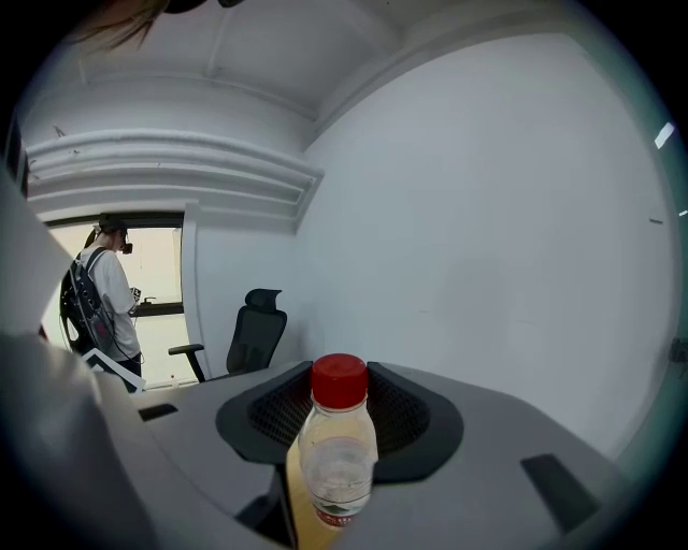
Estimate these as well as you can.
dist the red cap @ (340, 381) to the surface at (366, 271)?
Answer:
34.2 inches.
distance from camera to the red cap @ (340, 381)?
Answer:
3.4 inches.
At what distance from the camera does the surface at (287, 138) appear?
Answer:
54.4 inches.
Now determine: the surface at (452, 266) or the surface at (307, 210), which is farther from the camera?
Answer:
The surface at (307, 210).
Is the surface at (290, 299) more than 30 inches from where the picture was taken?
Answer:
Yes.
Compare the depth of the surface at (421, 390) and the surface at (274, 290); which is closer to the camera?
Answer:
The surface at (421, 390).
